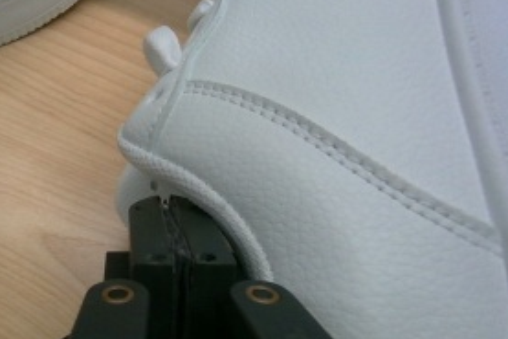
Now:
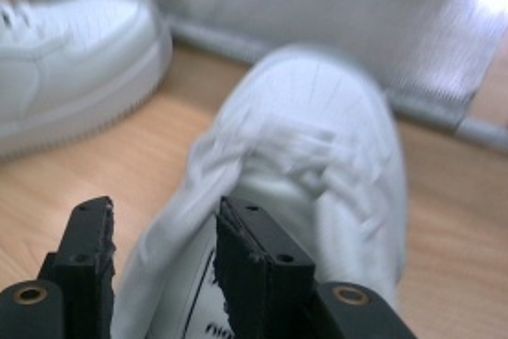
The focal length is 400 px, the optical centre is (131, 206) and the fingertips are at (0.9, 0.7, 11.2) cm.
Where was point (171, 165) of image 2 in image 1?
[110, 80]
